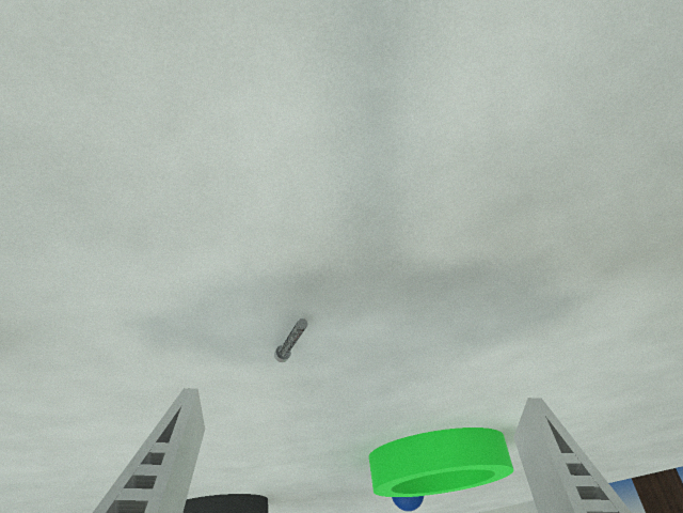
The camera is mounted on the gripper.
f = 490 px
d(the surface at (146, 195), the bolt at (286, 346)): 88 millimeters
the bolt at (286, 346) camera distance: 187 millimeters
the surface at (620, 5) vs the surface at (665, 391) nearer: the surface at (620, 5)
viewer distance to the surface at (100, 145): 106 millimeters
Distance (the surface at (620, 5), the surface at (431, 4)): 37 millimeters
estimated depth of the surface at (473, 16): 91 millimeters
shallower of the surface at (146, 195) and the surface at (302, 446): the surface at (146, 195)
